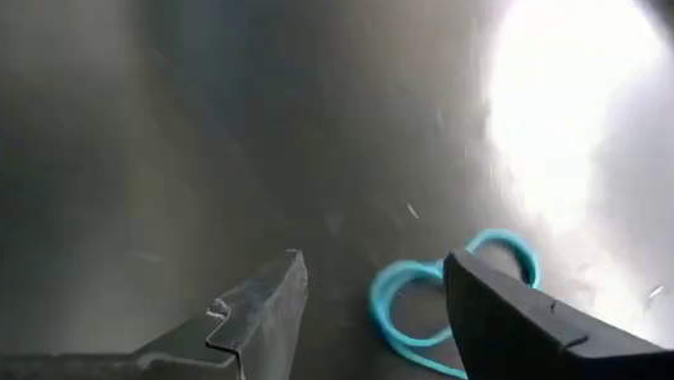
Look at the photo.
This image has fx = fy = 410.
> What's the camera depth reading for pixel 467,220 in cm? Leave out the unit.
15.5
> Where along the depth axis is pixel 258,107, counting from the camera in cm? Leave out the unit.
15.4
> Camera-to-pixel 657,301 range in cm? Leave out the unit.
16.2
